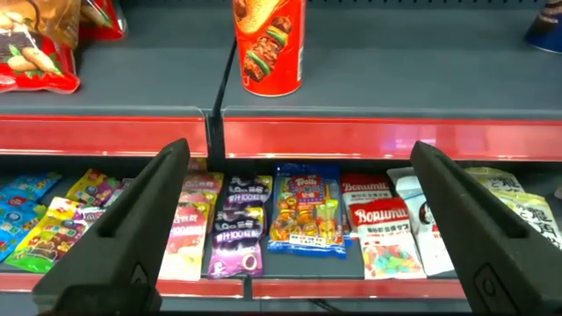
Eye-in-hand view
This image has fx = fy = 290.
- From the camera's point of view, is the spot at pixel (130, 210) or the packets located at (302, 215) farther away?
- the packets located at (302, 215)
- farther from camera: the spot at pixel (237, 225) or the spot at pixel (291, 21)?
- the spot at pixel (237, 225)
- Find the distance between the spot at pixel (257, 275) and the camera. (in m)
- 0.572 m
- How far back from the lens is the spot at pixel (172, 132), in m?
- 0.281 m
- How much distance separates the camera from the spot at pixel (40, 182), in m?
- 0.720 m
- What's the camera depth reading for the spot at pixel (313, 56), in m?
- 0.358 m
